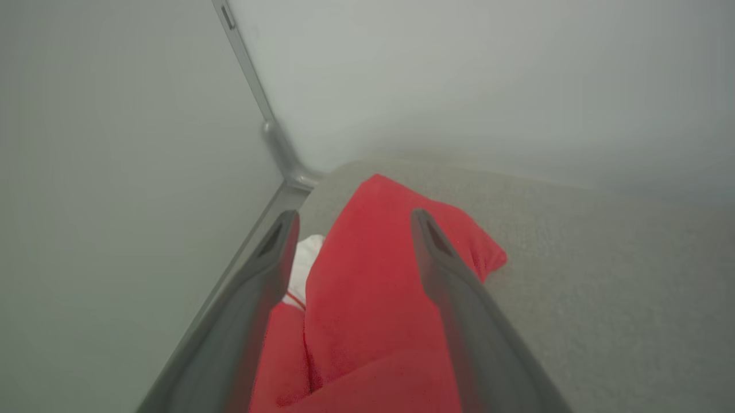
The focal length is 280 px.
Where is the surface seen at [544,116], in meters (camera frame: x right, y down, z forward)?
(0.271, -0.122, 0.417)

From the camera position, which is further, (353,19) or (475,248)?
(353,19)

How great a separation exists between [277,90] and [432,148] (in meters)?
0.344

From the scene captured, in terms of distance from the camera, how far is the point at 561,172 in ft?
1.544

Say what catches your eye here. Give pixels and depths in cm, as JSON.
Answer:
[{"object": "grey metal post", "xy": [276, 138], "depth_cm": 64.2}, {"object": "garment", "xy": [368, 276], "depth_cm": 23.9}, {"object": "pale walls", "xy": [488, 74], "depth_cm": 40.5}]

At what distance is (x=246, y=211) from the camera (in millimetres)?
605

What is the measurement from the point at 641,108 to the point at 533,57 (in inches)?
6.31

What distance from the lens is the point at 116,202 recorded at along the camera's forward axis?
351 millimetres

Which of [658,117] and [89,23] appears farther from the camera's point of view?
[658,117]

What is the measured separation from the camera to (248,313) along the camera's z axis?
0.218ft

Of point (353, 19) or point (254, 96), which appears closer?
point (353, 19)

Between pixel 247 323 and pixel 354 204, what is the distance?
0.247m

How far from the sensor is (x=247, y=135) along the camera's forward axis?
558 mm

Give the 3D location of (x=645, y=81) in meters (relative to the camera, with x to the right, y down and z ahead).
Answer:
(0.354, -0.147, 0.334)

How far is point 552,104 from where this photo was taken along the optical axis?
1.311ft

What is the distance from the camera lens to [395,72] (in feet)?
1.504

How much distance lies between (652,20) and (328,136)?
535 mm

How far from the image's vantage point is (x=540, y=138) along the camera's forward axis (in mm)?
443
